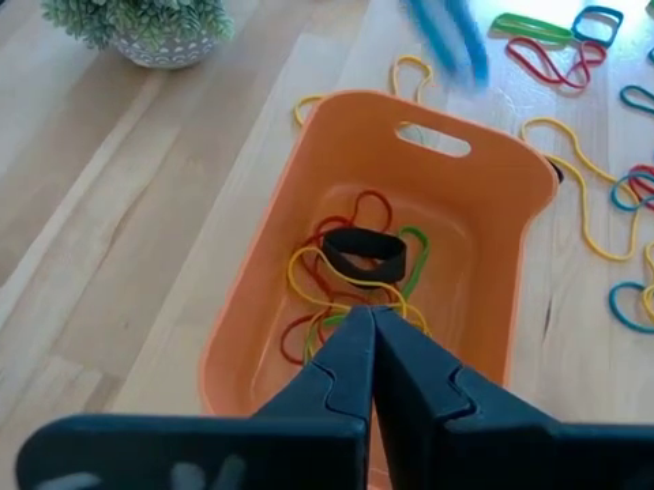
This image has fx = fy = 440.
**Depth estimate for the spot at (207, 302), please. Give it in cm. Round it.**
27 centimetres.

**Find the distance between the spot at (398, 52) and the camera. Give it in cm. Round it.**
40 centimetres.

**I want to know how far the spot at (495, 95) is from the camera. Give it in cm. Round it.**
39 centimetres.

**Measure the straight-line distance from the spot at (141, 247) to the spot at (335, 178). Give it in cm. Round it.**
14 centimetres.

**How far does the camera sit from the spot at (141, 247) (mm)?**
279 millimetres.

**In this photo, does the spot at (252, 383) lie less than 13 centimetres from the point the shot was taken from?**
No.

